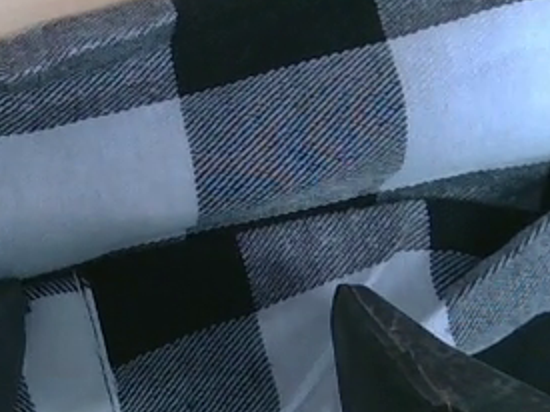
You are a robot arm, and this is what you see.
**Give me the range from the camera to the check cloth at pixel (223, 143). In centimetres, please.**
About 14.7 centimetres.

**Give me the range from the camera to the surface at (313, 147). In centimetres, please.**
About 15.2 centimetres.

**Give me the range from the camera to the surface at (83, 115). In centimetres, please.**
About 14.1 centimetres.

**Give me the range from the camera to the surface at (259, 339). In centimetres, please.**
About 15.9 centimetres.

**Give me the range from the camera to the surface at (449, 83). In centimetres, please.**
About 15.3 centimetres.

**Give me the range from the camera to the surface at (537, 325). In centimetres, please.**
About 17.1 centimetres.

